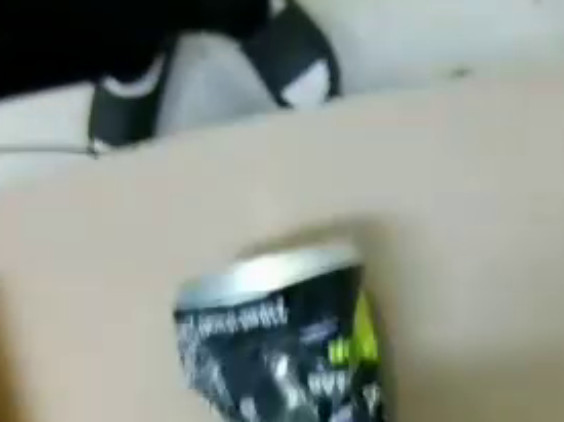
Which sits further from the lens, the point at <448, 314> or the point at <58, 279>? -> the point at <58, 279>
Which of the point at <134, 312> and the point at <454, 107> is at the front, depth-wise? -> the point at <454, 107>
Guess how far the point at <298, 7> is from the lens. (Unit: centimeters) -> about 95.9 cm
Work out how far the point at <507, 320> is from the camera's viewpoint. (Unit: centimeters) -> about 18.4 cm
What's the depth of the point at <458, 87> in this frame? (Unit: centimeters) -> about 19.3 cm
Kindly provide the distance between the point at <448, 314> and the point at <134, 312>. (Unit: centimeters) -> about 10.3 cm
